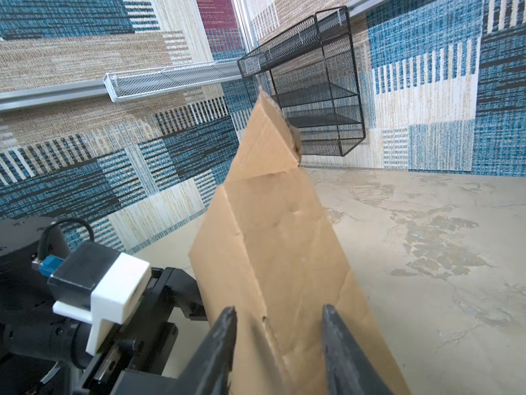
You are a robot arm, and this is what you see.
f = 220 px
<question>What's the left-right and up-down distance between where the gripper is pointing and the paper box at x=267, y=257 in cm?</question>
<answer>0.4 left, then 2.1 up</answer>
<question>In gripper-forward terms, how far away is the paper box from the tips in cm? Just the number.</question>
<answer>1.4</answer>
